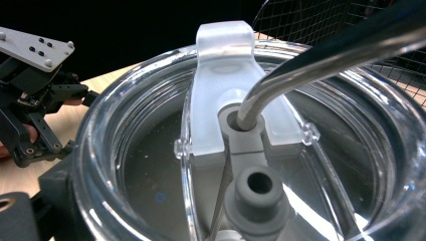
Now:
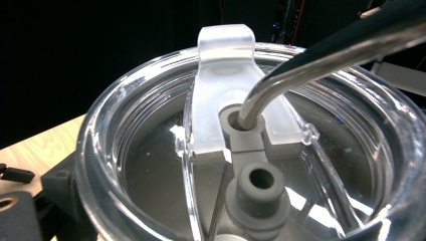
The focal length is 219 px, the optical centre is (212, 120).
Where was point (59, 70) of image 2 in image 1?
[130, 34]
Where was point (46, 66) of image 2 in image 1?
[119, 28]
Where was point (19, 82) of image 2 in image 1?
[95, 43]
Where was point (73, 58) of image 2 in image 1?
[143, 22]
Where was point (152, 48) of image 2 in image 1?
[219, 16]
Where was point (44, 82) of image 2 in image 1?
[116, 45]
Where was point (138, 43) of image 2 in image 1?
[206, 9]
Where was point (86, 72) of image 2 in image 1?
[154, 38]
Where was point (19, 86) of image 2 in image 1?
[95, 47]
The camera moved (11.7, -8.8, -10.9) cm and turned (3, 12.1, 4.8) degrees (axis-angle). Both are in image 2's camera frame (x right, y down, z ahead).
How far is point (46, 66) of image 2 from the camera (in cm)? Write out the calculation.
Same point in image 1: (119, 28)
Lens distortion: small
Without the rotation = (119, 28) rotated by (-3, -12.1, -4.8) degrees = (53, 41)
Parallax in y = 41 − 66 = -25 px
Pixels from centre = 41 − 120 = -79 px
Depth = (focal length × move down − pixels from centre × move ahead) / parallax = (219 × (-8.8) − (-79) × (-10.9)) / (-25) = (-1927.2 − 861.1) / (-25) = -2788.3 / (-25) = 111.5 cm
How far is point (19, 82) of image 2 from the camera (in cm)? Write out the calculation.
Same point in image 1: (95, 43)
Lens distortion: small
Without the rotation = (95, 43) rotated by (-3, -12.1, -4.8) degrees = (23, 58)
Parallax in y = 58 − 82 = -24 px
Pixels from centre = 58 − 120 = -62 px
Depth = (focal length × move down − pixels from centre × move ahead) / parallax = (219 × (-8.8) − (-62) × (-10.9)) / (-24) = (-1927.2 − 675.8) / (-24) = -2603 / (-24) = 108.5 cm
